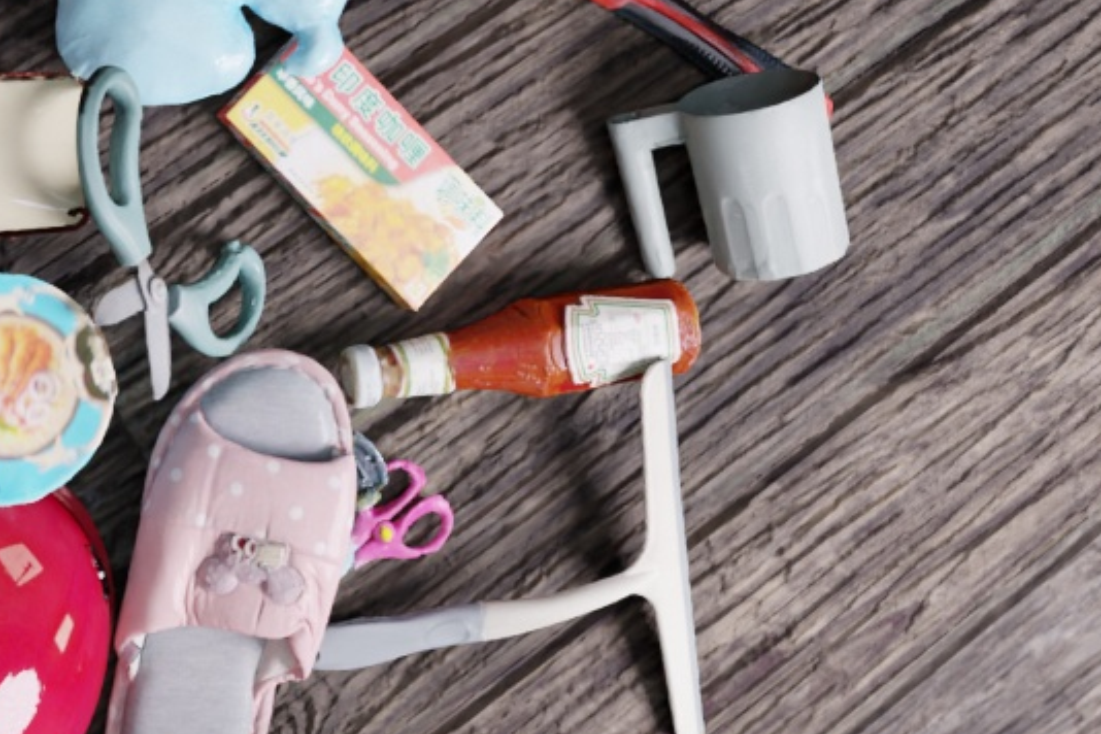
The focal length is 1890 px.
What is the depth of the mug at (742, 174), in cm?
109.8
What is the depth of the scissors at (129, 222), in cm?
97.8
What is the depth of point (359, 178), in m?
1.05
